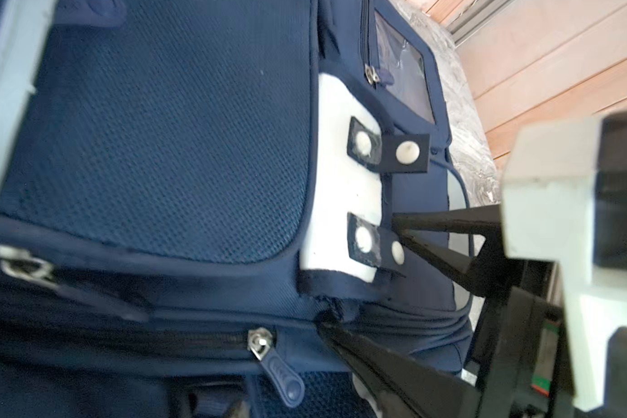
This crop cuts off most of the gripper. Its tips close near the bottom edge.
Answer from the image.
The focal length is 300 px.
Question: Find how much the bag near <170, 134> is above or below the end effector axis, per the wrist camera.
Answer: 6.9 centimeters up

Question: Left/right offset of the bag with respect to the end effector?
Answer: 5.2 centimeters to the left

Question: How far should the end effector advance along its axis to be level with the bag?
Answer: 5.6 centimeters

Question: whats the distance gripper tips -> the metal zip slider near <288, 383>
Answer: 5.1 centimeters

